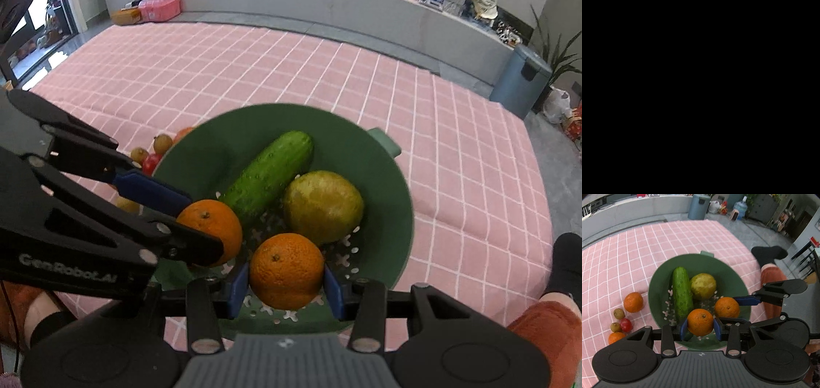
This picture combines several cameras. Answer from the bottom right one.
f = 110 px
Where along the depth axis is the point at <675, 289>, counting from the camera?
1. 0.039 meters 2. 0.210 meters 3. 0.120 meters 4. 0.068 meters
2
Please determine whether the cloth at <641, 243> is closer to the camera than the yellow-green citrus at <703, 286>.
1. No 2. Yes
1
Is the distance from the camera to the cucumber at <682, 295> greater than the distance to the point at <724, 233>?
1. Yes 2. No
2
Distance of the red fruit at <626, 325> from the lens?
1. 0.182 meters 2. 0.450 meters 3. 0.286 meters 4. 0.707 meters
1
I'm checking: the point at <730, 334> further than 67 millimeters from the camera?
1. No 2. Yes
2
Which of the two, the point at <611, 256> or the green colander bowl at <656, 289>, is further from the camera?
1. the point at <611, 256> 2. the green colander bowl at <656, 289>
1
